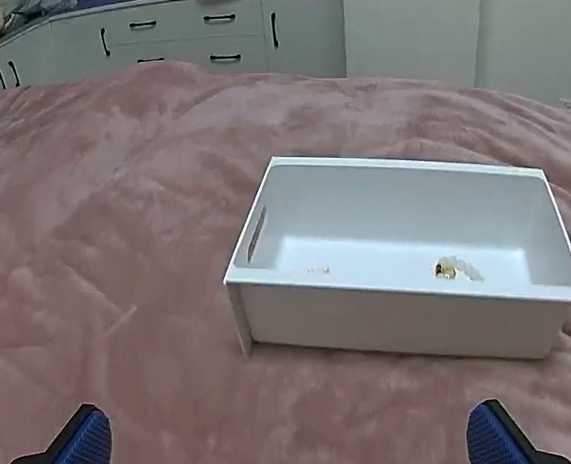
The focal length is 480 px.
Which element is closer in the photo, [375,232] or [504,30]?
[375,232]

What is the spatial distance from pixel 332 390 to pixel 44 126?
0.716 metres

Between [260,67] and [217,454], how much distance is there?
168.6 cm

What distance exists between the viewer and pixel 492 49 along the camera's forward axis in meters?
1.252

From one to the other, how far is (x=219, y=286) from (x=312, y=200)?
13.6cm

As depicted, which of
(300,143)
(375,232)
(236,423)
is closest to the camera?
(236,423)

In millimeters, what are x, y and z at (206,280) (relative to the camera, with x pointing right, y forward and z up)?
(-84, 507, -51)

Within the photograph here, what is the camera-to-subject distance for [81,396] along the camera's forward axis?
393 millimetres

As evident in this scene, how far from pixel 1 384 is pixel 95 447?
394 mm

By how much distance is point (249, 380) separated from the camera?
1.340ft

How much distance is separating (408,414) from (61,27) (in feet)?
7.336

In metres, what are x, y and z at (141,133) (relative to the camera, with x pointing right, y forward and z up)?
(-0.237, 0.763, 0.165)

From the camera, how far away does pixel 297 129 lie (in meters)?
0.744

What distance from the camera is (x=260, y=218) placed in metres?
0.481

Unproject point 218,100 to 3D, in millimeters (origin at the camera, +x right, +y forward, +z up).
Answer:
(-121, 849, 239)

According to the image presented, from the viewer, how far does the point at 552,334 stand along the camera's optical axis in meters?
0.360

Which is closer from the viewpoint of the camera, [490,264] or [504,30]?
[490,264]

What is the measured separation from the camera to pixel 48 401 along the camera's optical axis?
387 mm

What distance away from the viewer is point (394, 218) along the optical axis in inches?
20.28

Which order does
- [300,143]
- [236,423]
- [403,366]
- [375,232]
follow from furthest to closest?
[300,143] → [375,232] → [403,366] → [236,423]

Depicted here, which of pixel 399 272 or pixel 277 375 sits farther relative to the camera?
pixel 399 272

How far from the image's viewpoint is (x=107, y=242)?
1.790 feet

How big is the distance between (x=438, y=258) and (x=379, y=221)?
7.7 centimetres
